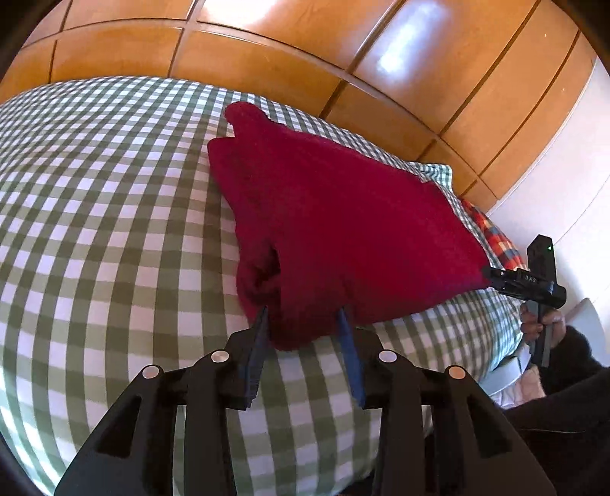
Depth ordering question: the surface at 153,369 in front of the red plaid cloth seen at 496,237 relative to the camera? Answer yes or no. yes
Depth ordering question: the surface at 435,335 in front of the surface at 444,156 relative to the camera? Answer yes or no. yes
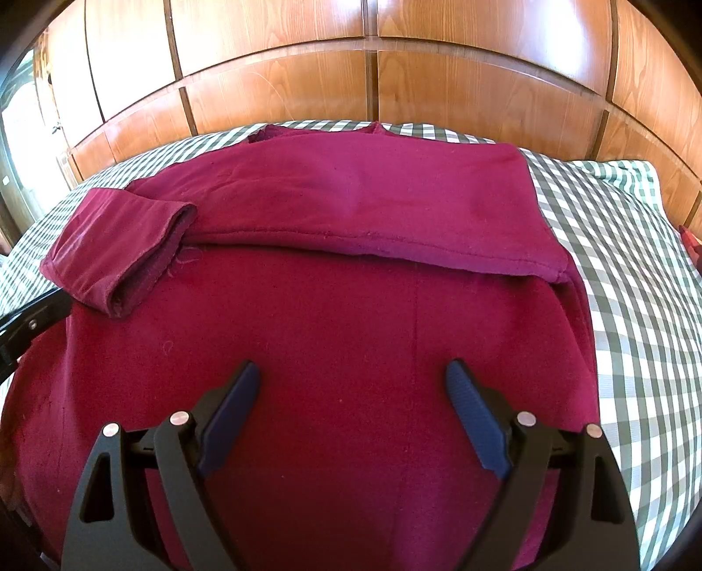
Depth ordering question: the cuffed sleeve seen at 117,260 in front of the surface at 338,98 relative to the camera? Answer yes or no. yes
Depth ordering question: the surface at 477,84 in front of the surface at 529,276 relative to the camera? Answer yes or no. no
